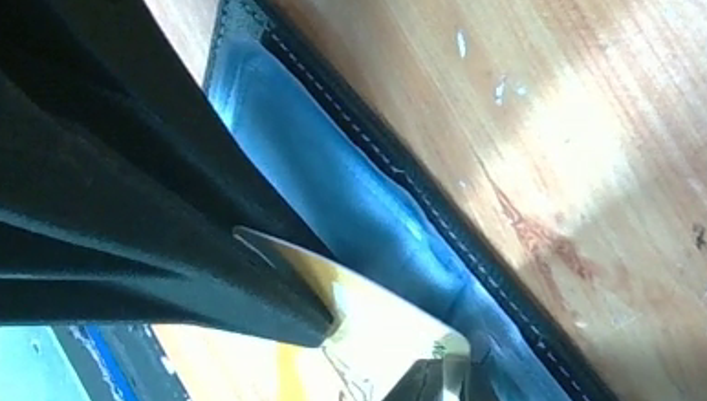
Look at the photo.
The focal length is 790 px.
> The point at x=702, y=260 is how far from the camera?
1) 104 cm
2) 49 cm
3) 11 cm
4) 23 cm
3
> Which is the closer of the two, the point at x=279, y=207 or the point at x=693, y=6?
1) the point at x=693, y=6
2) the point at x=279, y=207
1
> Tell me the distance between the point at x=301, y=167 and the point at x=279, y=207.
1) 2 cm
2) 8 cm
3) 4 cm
1
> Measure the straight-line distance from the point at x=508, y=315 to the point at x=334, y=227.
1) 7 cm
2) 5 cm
2
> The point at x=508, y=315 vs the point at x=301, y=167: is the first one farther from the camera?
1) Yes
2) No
2
